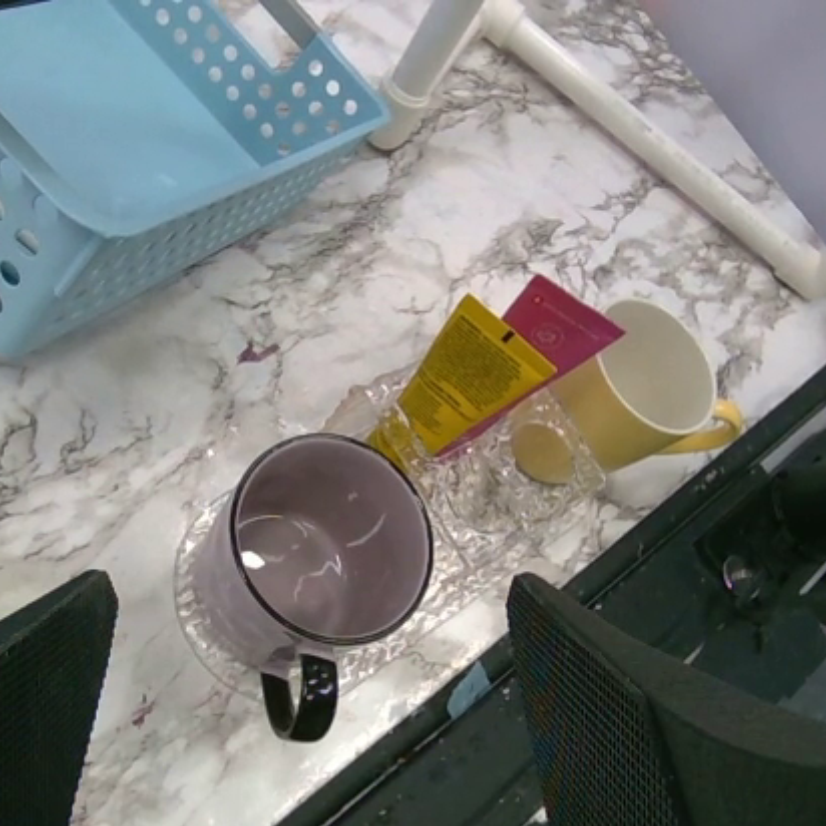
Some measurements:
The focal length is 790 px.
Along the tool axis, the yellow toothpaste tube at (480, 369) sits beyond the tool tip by sixteen centimetres.
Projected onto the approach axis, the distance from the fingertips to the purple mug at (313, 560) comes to fifteen centimetres.
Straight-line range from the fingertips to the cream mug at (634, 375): thirty-six centimetres.
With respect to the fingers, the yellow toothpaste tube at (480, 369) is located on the right.
